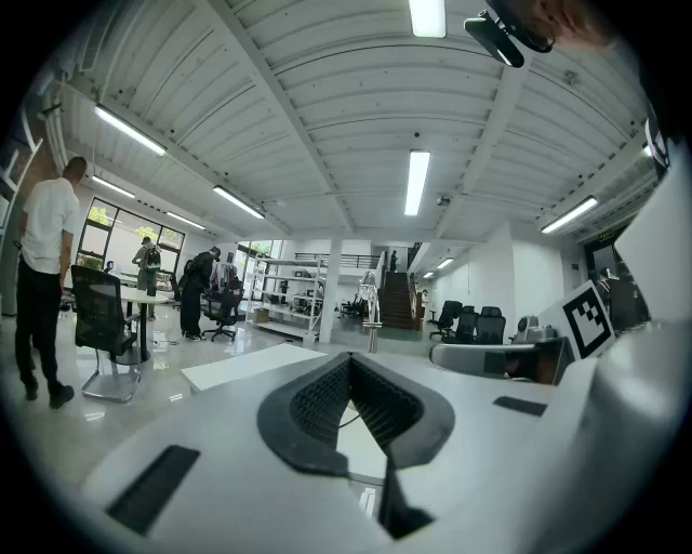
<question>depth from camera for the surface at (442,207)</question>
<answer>252 centimetres</answer>
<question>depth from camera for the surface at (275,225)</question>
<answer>378 centimetres</answer>
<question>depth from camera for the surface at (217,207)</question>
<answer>312 centimetres</answer>
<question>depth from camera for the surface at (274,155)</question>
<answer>183 centimetres</answer>
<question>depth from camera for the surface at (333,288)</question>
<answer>374 centimetres</answer>
